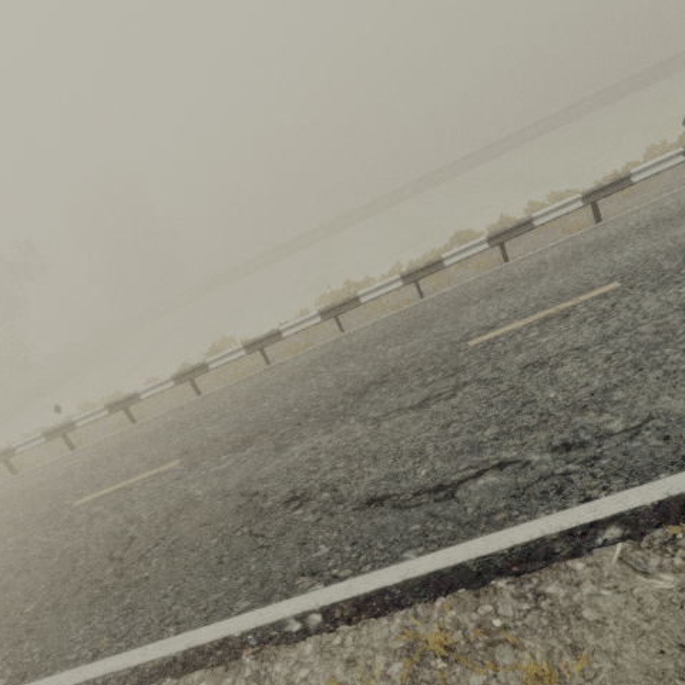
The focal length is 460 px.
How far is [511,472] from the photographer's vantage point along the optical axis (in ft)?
14.6

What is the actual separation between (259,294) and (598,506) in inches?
1053

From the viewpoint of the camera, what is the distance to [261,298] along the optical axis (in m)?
27.0

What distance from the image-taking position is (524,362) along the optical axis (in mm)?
6062

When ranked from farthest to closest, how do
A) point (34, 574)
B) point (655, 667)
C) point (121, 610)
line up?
point (34, 574) > point (121, 610) > point (655, 667)

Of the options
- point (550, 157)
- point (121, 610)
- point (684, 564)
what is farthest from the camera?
point (550, 157)

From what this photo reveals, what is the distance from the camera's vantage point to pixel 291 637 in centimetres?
382

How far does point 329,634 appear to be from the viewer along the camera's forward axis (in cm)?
376

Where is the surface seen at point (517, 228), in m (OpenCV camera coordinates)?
(3.69, -2.42, 10.28)

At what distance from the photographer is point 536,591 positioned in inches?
137

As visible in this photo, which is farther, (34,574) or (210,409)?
(210,409)

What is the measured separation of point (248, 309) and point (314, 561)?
21.7 meters

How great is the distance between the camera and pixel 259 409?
831 cm

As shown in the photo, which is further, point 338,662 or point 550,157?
point 550,157

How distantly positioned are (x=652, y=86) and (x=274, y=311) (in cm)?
3431

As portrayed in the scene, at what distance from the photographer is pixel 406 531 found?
428 cm

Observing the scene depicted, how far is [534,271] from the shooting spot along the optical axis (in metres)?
9.08

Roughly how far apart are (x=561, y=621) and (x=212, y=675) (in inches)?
112

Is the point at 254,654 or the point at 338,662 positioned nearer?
the point at 338,662
